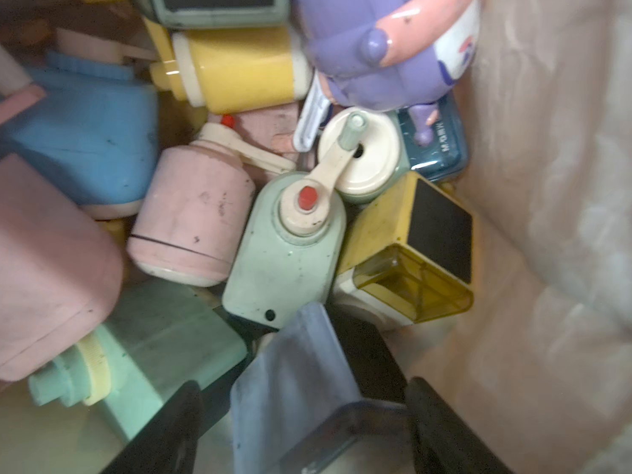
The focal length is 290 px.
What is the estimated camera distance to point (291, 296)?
153 mm

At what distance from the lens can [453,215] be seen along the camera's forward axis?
0.490 ft

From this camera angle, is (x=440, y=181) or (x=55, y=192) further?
(x=440, y=181)

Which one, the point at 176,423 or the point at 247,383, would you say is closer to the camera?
the point at 176,423

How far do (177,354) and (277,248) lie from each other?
6.8 cm

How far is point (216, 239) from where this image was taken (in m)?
0.143

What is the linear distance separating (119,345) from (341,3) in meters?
0.163

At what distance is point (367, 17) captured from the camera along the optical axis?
4.39 inches

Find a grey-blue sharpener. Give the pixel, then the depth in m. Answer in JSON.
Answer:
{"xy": [288, 365], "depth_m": 0.125}

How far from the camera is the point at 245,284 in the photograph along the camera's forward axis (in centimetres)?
15.2

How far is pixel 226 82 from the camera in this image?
14.6 cm

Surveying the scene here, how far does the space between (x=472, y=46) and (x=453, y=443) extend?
0.140 m

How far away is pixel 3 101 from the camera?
0.097 metres

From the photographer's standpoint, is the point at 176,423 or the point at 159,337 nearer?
the point at 176,423

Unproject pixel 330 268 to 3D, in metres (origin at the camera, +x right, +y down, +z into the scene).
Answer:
(0.008, 0.016, 0.159)

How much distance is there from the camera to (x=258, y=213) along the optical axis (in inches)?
6.29

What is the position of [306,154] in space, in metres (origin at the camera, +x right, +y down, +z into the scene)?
(-0.006, -0.047, 0.173)

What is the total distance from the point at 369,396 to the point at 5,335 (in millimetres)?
129
